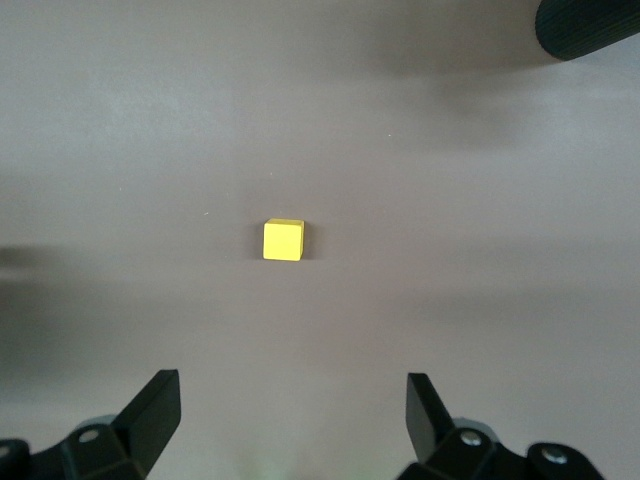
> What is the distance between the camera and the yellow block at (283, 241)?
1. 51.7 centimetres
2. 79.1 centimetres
1
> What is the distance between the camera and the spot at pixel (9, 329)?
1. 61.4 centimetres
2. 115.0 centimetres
1
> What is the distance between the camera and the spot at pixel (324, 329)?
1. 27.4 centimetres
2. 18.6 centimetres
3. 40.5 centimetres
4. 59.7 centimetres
4
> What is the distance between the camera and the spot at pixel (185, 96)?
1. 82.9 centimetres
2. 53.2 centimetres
2
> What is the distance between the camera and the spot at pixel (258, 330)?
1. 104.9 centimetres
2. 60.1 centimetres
2
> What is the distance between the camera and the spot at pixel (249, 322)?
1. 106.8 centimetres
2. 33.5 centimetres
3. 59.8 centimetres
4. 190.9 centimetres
3
